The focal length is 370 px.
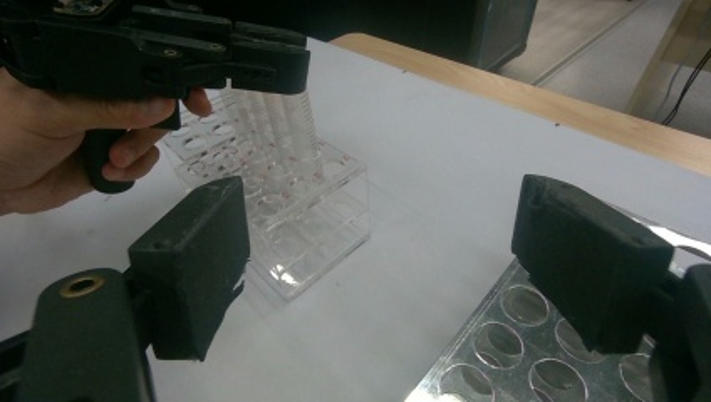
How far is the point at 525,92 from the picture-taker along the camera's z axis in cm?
46.1

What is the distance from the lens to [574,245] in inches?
3.15

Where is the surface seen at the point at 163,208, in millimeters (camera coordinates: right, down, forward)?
(-166, 7, 315)

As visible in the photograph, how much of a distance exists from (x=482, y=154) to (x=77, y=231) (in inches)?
14.17

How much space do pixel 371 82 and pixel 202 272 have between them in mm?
420

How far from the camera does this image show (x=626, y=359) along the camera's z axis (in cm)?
13.6

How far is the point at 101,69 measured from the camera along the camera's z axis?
0.153m

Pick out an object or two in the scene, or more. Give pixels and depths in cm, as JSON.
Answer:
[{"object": "metal rack", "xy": [510, 347], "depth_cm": 14.2}]

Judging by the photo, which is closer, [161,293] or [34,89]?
[161,293]

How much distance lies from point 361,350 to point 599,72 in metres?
2.259

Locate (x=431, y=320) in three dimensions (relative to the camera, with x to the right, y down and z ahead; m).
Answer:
(0.048, 0.076, 0.230)

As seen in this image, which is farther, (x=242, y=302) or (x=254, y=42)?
(x=242, y=302)

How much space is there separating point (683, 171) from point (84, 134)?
1.469ft

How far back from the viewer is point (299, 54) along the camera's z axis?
189 millimetres

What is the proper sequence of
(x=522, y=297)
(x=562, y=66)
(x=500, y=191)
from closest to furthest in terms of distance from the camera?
1. (x=522, y=297)
2. (x=500, y=191)
3. (x=562, y=66)

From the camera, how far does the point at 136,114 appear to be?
0.172 meters

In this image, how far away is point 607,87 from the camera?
1.794m

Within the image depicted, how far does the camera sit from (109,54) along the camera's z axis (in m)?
0.150
